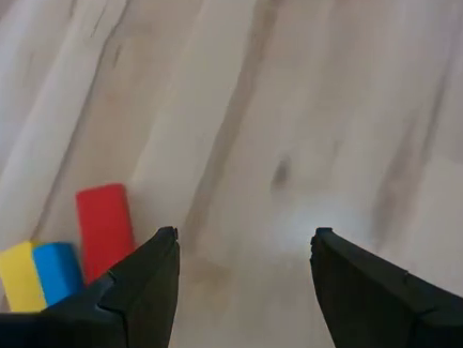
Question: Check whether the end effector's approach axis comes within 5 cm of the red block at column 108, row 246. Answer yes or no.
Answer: no

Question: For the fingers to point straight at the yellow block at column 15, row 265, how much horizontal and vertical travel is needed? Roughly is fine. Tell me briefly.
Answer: You'd go 13 cm left and 6 cm down.

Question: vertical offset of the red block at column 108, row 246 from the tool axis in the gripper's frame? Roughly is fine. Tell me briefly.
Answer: Move 5 cm down.

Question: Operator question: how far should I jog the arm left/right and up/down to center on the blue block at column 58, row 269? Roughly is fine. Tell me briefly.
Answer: Approximately 10 cm left and 6 cm down.

